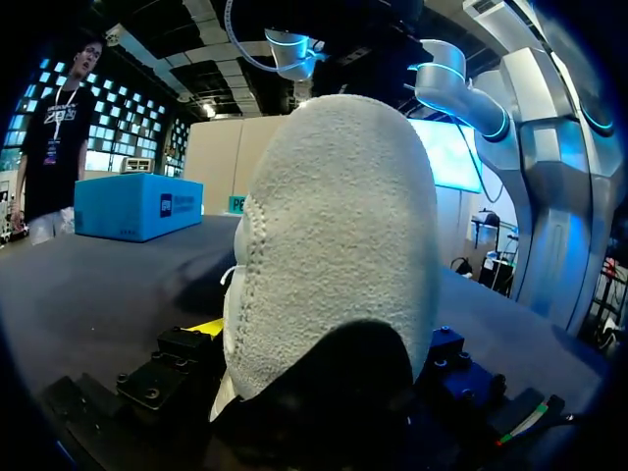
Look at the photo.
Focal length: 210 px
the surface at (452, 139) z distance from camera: 5 ft
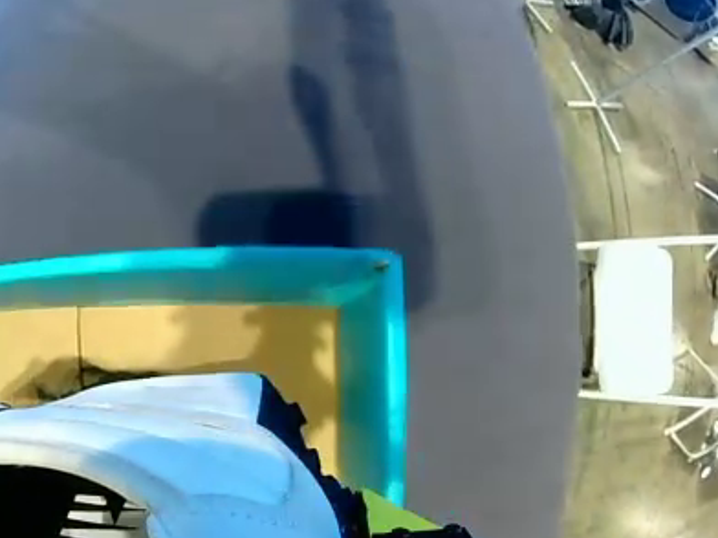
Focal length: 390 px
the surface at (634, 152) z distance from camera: 5 ft
